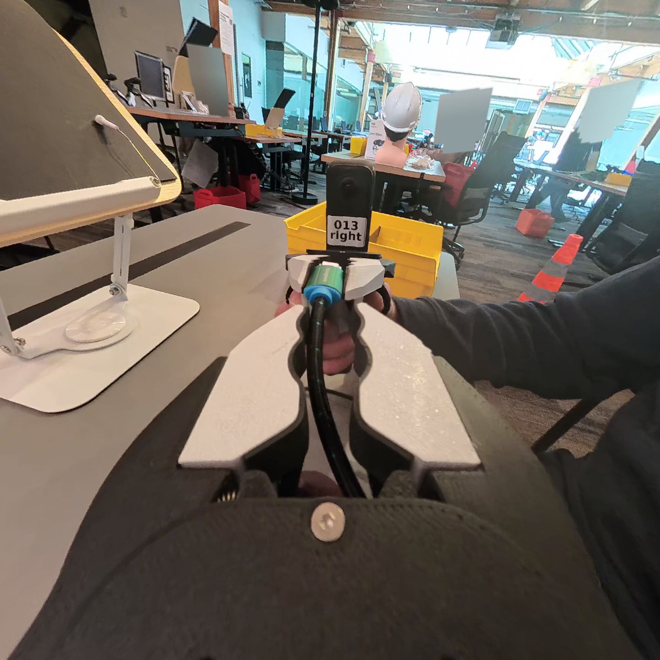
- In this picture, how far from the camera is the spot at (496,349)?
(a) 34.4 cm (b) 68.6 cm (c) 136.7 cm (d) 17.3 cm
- (a)
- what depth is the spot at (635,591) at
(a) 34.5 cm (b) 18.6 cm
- (b)
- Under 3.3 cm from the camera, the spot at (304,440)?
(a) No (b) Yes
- (a)
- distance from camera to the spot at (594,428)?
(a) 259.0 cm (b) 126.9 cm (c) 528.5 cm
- (b)
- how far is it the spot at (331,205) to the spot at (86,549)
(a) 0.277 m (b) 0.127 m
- (a)
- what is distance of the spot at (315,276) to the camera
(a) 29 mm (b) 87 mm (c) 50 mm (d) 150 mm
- (d)
